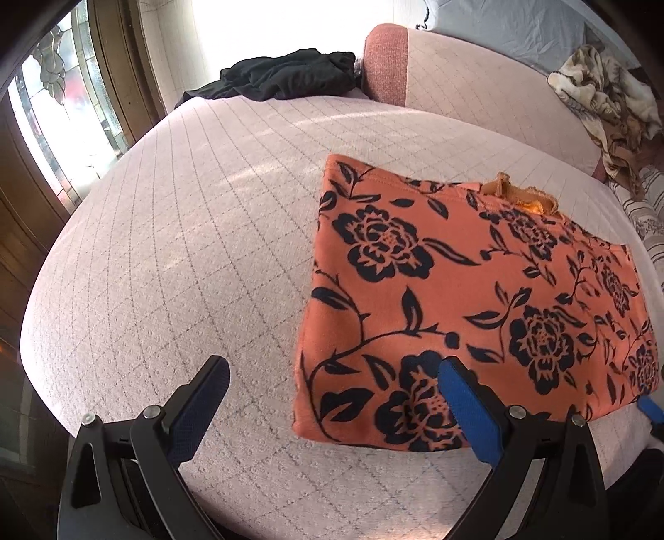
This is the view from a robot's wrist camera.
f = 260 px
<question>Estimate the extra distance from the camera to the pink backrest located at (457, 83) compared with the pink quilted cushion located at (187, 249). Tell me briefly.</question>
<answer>Around 17.4 cm, I think.</answer>
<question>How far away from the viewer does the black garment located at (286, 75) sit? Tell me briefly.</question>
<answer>37.7 cm, roughly.</answer>
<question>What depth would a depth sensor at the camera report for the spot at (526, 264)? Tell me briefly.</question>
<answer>Looks like 18.2 cm.</answer>
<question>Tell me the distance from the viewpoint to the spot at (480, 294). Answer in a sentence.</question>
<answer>It's 16.5 cm away.</answer>
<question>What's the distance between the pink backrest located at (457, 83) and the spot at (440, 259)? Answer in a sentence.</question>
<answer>It comes to 52.3 cm.</answer>
